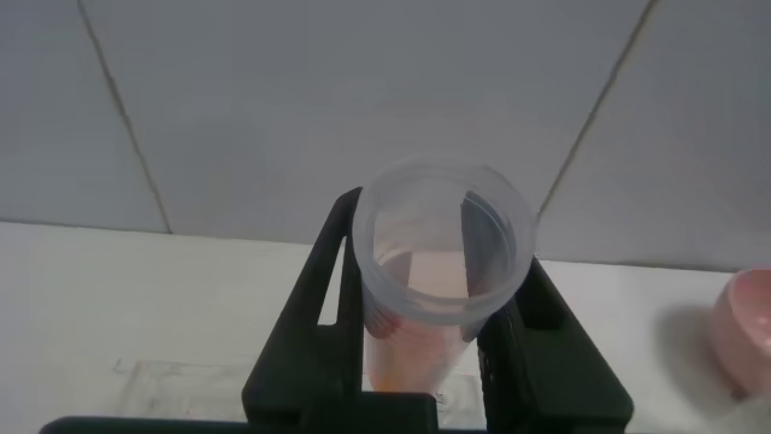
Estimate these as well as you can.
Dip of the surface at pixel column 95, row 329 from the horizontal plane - 0°
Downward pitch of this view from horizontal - 44°
